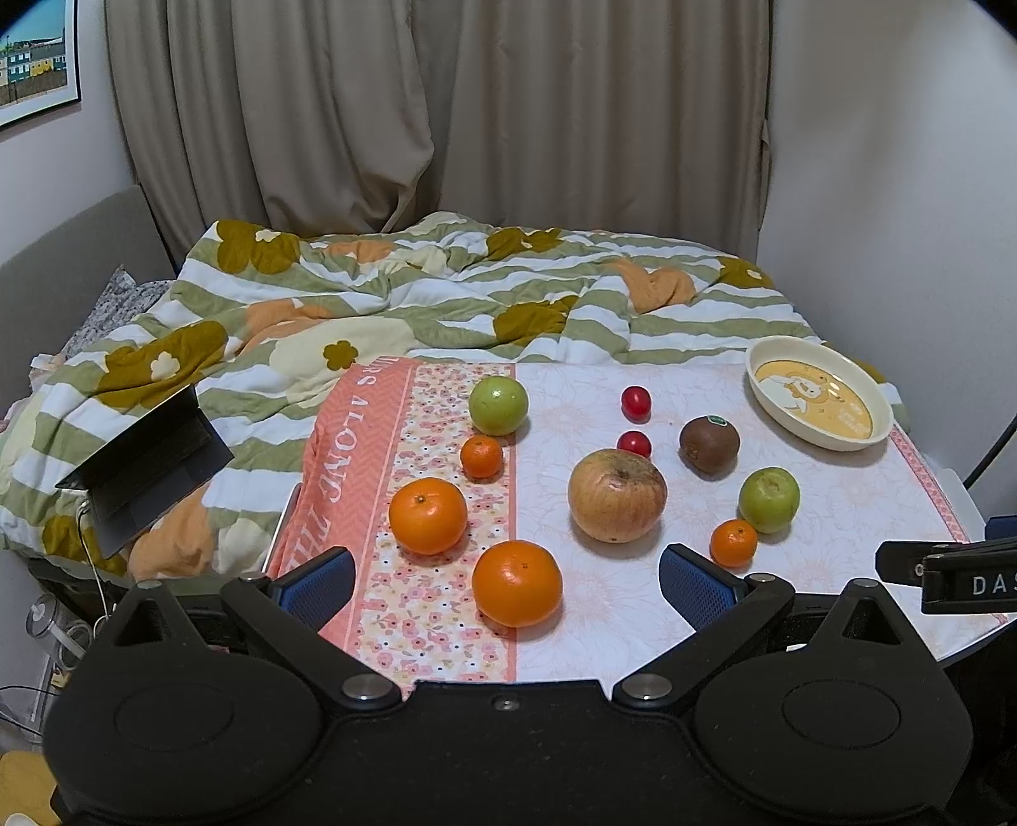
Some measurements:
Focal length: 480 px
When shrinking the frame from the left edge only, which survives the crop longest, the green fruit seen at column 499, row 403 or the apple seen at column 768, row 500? the apple
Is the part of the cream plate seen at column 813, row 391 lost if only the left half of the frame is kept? yes
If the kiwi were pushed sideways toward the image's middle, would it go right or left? left
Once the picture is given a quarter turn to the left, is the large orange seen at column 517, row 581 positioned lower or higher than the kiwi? lower
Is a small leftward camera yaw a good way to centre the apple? no
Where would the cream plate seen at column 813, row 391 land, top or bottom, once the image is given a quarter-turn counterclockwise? top
